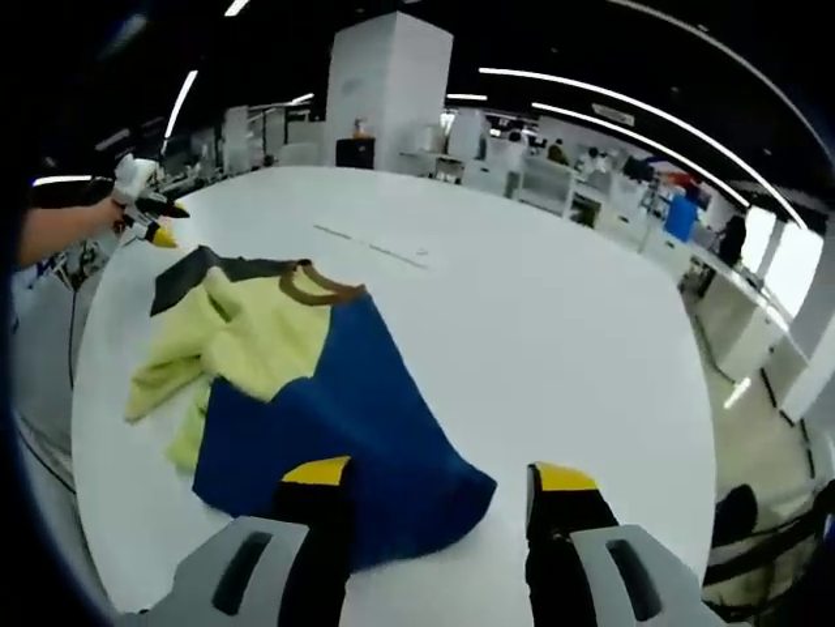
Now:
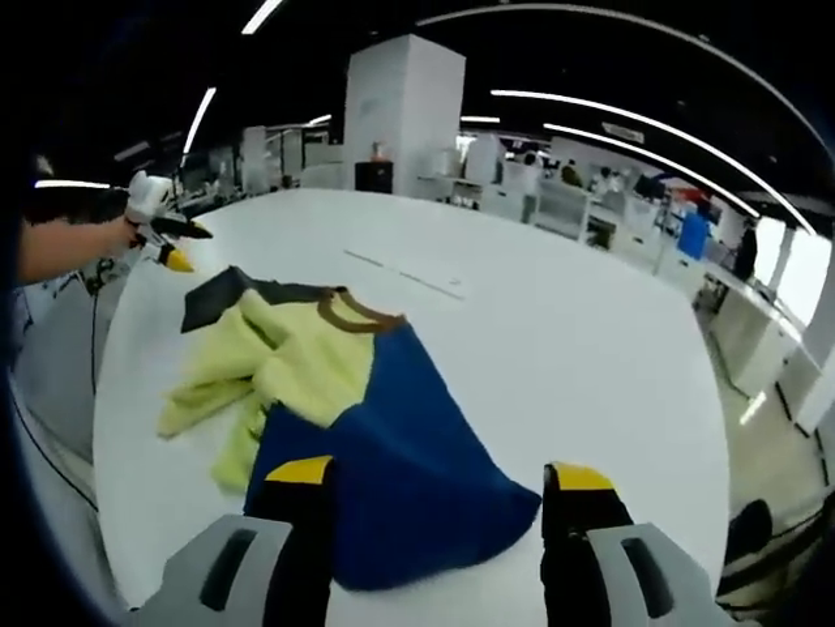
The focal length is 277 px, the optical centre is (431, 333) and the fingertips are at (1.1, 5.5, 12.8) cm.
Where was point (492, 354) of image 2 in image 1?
[455, 325]
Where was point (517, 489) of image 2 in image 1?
[472, 472]
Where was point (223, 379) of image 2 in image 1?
[180, 357]
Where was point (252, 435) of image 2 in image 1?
[201, 412]
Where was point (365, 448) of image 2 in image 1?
[309, 425]
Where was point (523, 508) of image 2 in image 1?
[478, 494]
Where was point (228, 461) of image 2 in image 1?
[181, 440]
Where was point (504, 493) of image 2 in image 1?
[458, 476]
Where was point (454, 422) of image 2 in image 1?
[410, 398]
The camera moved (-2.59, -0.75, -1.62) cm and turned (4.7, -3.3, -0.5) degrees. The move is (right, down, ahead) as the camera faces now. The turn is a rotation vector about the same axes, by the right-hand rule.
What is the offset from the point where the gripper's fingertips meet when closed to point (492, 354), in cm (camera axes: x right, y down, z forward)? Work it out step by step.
Match in image 1: (455, 325)
Lens distortion: small
Without the rotation = (455, 325) rotated by (-4.7, 3.3, 0.5) degrees = (471, 348)
Shift in x = 471 - 492 = -21 px
Pixels from centre = 471 - 431 = 40 px
Depth = (focal length × move right - pixels from centre × move ahead) / shift = (277 × (-2.59) - 40 × (-1.62)) / (-21) = (-717.43 - (-64.8)) / (-21) = -652.63 / (-21) = 31.1 cm
Right of the camera ≈ 7.0 cm
Down from the camera ≈ 2.4 cm
From the fingertips = (right, down, depth) - fingertips = (7.0, 2.4, 31.1) - (1.1, 5.5, 12.8) = (5.9, -3.1, 18.3) cm
Between the fingers? no
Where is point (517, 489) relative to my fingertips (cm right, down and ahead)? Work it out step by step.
Match in image 1: (472, 472)
Lens distortion: too large to triangulate
Estimated depth ≈ 15.2 cm
Right of the camera ≈ 5.5 cm
Down from the camera ≈ 10.0 cm
From the fingertips = (right, down, depth) - fingertips = (5.5, 10.0, 15.2) - (1.1, 5.5, 12.8) = (4.4, 4.5, 2.4) cm
Between the fingers? no
